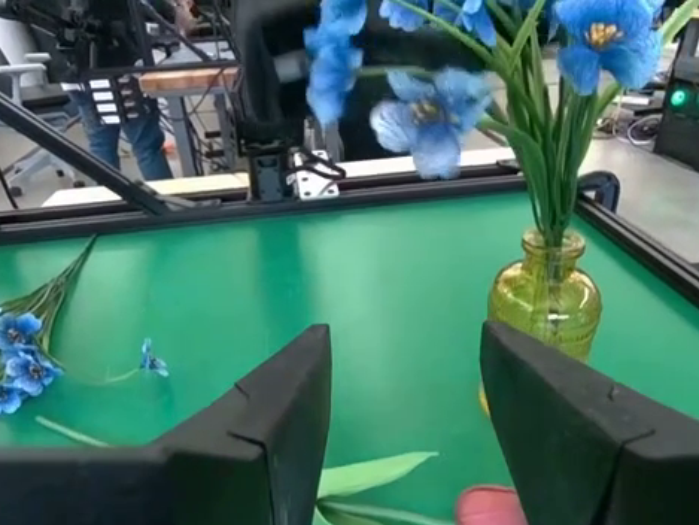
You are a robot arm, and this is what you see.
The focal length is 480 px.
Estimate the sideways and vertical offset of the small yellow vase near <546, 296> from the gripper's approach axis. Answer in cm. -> Right 7.1 cm, then down 2.5 cm.
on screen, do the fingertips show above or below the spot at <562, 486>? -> Above.
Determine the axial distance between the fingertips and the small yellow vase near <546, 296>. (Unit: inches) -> 3.4 in.
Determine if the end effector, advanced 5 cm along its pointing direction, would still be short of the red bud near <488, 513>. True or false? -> True.
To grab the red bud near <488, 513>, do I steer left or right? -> Right.
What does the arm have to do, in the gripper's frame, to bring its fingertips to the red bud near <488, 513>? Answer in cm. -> Right 5.8 cm, then down 14.1 cm, then forward 8.3 cm.
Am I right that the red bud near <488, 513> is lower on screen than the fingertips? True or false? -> True.
